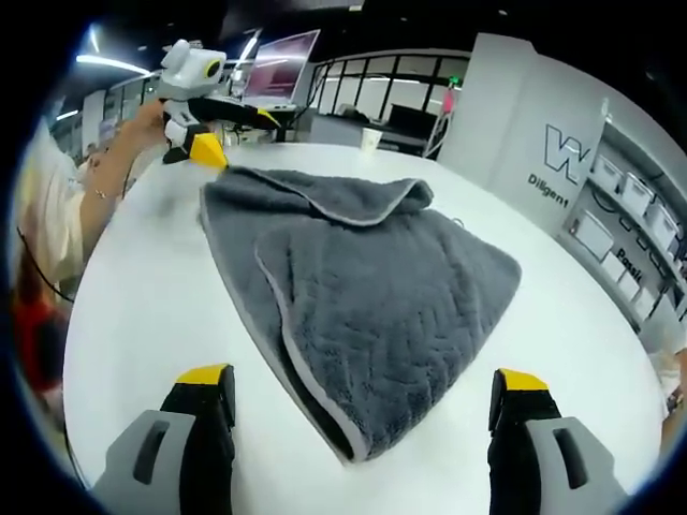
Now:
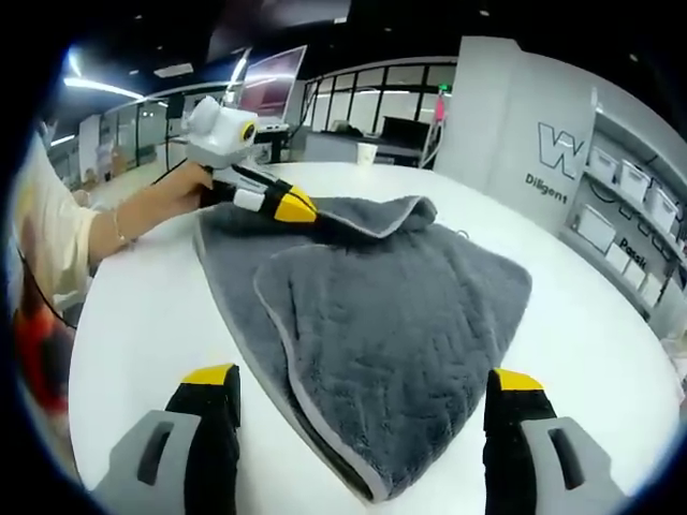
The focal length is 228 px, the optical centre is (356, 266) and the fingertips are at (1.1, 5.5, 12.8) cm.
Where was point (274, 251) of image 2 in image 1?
[274, 223]
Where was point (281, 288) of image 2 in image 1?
[280, 255]
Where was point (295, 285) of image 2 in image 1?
[293, 253]
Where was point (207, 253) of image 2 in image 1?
[211, 223]
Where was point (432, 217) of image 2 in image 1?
[428, 200]
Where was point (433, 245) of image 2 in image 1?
[427, 228]
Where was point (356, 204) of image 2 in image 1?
[355, 184]
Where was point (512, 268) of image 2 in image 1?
[503, 258]
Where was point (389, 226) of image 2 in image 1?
[385, 207]
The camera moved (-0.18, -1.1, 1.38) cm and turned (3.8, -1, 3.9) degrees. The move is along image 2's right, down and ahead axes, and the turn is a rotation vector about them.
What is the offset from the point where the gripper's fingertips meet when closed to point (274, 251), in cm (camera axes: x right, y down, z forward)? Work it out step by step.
In image 1: (274, 223)
Lens distortion: small
With the camera's turn undone = (274, 223) rotated by (-3.8, 1, -3.9) degrees = (277, 244)
Disparity in y = 244 − 251 = -7 px, too small to triangulate
Depth ≈ 23.7 cm
Right of the camera ≈ -9.0 cm
Down from the camera ≈ -1.7 cm
Offset = (right, down, depth) − fingertips = (-9.0, -1.7, 23.7) − (1.1, 5.5, 12.8) = (-10.1, -7.2, 10.9) cm
If I closed now, would that point be between the fingertips? no
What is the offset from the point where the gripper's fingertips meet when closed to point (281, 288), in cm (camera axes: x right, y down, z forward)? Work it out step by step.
In image 1: (280, 255)
Lens distortion: small
With the camera's turn undone = (280, 255) rotated by (-3.8, 1, -3.9) degrees = (284, 275)
Disparity in y = 275 − 288 = -13 px
Pixels from centre = 275 − 266 = 9 px
Depth = (focal length × move down − pixels from centre × move ahead) ÷ disparity = (228 × (-1.1) − 9 × 1.38) ÷ (-13) = (-250.8 − 12.42) ÷ (-13) = -263.22 ÷ (-13) = 20.2 cm
Right of the camera ≈ -6.9 cm
Down from the camera ≈ 2.0 cm
Offset = (right, down, depth) − fingertips = (-6.9, 2.0, 20.2) − (1.1, 5.5, 12.8) = (-8.0, -3.5, 7.4) cm
If I closed now, would that point be between the fingertips? no
